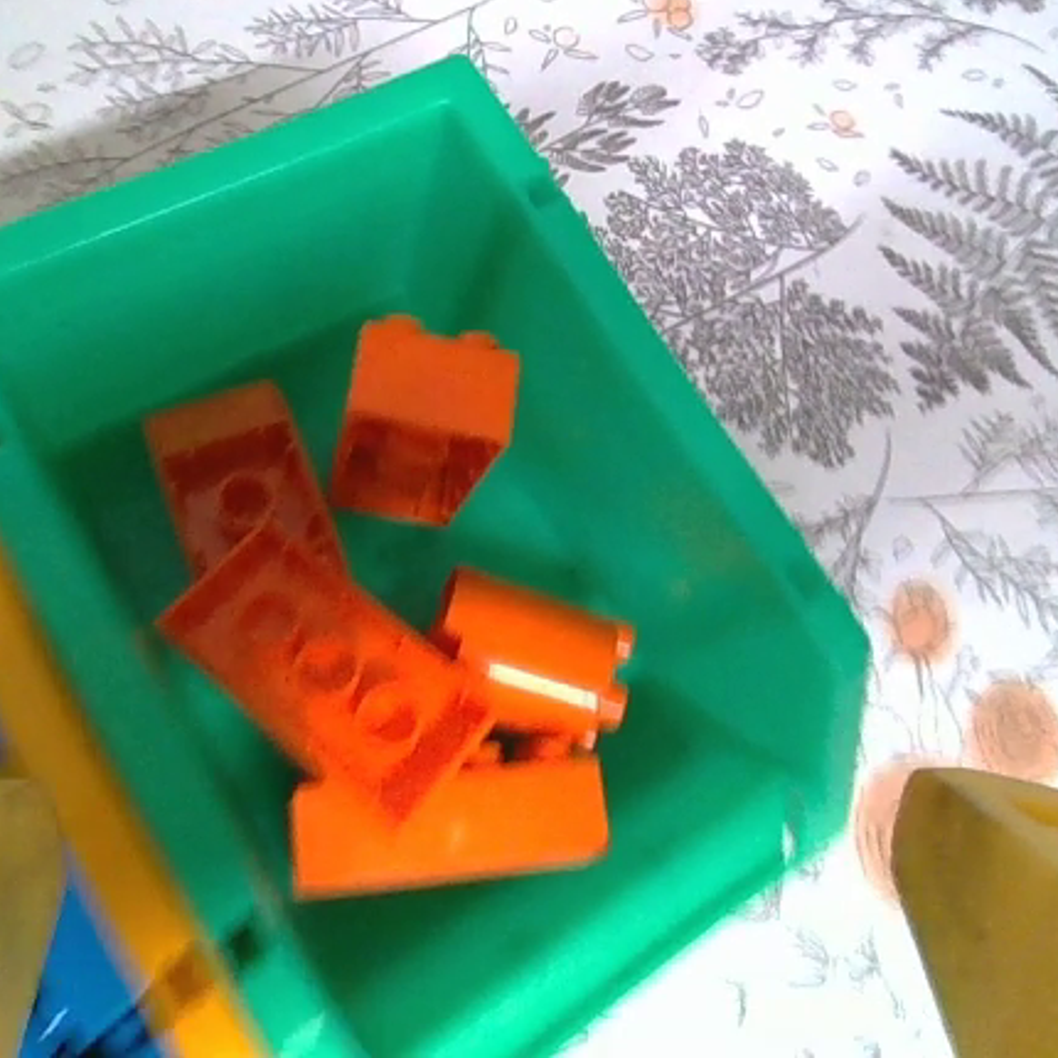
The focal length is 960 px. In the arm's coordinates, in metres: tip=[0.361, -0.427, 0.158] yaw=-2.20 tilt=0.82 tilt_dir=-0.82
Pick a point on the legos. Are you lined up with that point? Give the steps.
Legos: at (330, 670)
Where the gripper would land if lowered straight down: (374, 819)
Error right in the image ≈ -0.010 m
Error up in the image ≈ 0.029 m
Image right, in the arm's axes = (cos(yaw), sin(yaw)) = (cos(-2.20), sin(-2.20)) = (-0.589, -0.808)
Image up, in the arm's axes = (-sin(yaw), cos(yaw)) = (0.808, -0.589)
Move = error right × image right + error up × image up = -0.010 × (-0.589, -0.808) + 0.029 × (0.808, -0.589) = (0.029, -0.009) m
Target = tip + move = (0.361, -0.427) + (0.029, -0.009) = (0.390, -0.436) m
Distance to move = √(0.029² + (-0.009)²) = 0.030 m
Lined up (within 0.02 m)? 0.030 ≥ 0.02, so no
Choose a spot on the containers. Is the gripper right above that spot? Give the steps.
Containers: at (660, 456)
Where the gripper would land if lowered straight down: (374, 819)
Error right in the image ≈ 0.051 m
Error up in the image ≈ 0.066 m
Image right, in the arm's axes = (cos(yaw), sin(yaw)) = (cos(-2.20), sin(-2.20)) = (-0.589, -0.808)
Image up, in the arm's axes = (-sin(yaw), cos(yaw)) = (0.808, -0.589)
Move = error right × image right + error up × image up = 0.051 × (-0.589, -0.808) + 0.066 × (0.808, -0.589) = (0.023, -0.080) m
Target = tip + move = (0.361, -0.427) + (0.023, -0.080) = (0.384, -0.507) m
Distance to move = √(0.023² + (-0.080)²) = 0.083 m
Lined up (within 0.02 m)? 0.083 ≥ 0.02, so no
